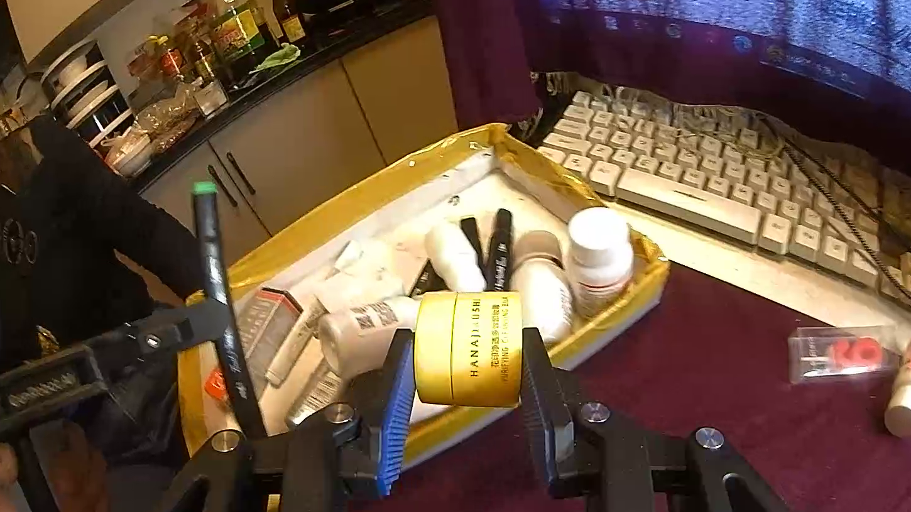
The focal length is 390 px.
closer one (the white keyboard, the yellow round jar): The yellow round jar.
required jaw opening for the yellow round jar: 3.2 cm.
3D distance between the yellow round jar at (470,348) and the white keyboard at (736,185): 22.5 cm.
